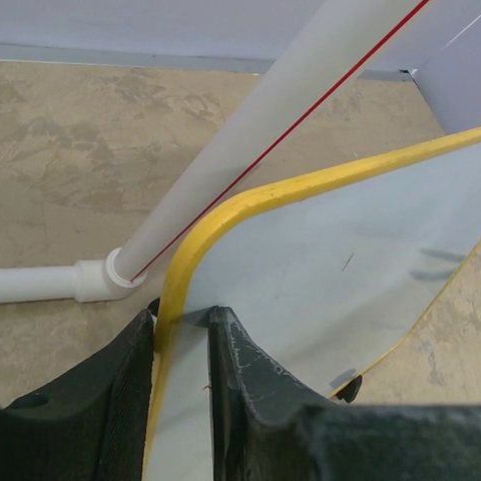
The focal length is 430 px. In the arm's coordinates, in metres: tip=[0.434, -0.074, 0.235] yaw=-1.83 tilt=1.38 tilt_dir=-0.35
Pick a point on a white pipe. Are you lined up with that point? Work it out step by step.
White pipe: at (353, 25)
Spot straight below the gripper: (188, 315)
Offset right in the picture ≈ 0.020 m
Offset up in the picture ≈ 0.072 m
Picture right, in the arm's axes = (cos(yaw), sin(yaw)) = (cos(-1.83), sin(-1.83)) = (-0.256, -0.967)
Picture up, in the arm's axes = (-sin(yaw), cos(yaw)) = (0.967, -0.256)
Move = offset right × picture right + offset up × picture up = 0.020 × (-0.256, -0.967) + 0.072 × (0.967, -0.256) = (0.065, -0.038) m
Goal = tip + move = (0.434, -0.074) + (0.065, -0.038) = (0.499, -0.112) m
Distance to move = √(0.065² + (-0.038)²) = 0.075 m
Lined up (within 0.02 m)? 0.075 ≥ 0.02, so no
